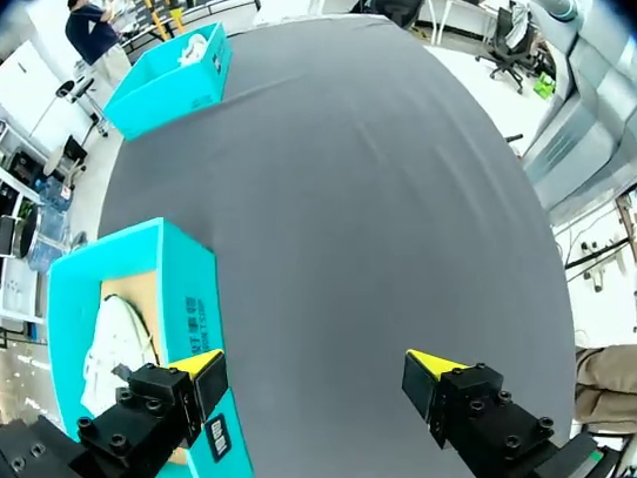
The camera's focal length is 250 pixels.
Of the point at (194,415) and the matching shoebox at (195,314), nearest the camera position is the point at (194,415).
